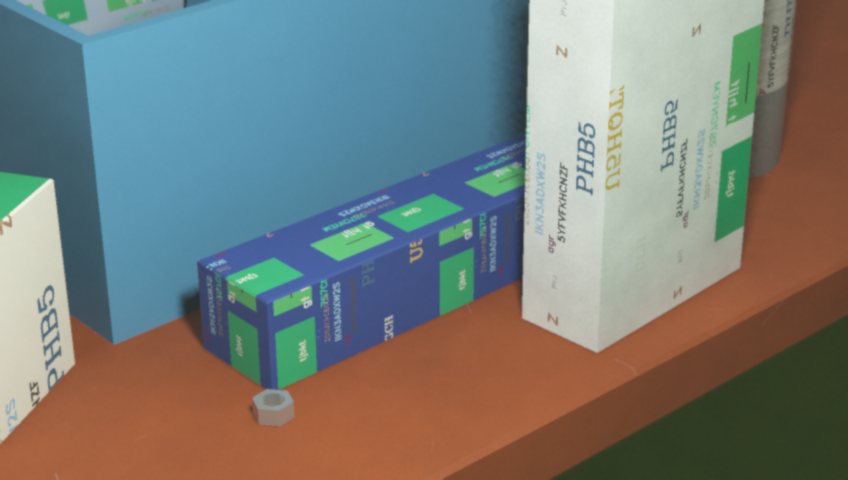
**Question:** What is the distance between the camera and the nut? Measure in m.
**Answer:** I'd estimate 0.593 meters.

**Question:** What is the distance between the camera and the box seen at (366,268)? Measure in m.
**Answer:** I'd estimate 0.623 meters.

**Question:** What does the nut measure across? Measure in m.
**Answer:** My estimate is 0.014 meters.

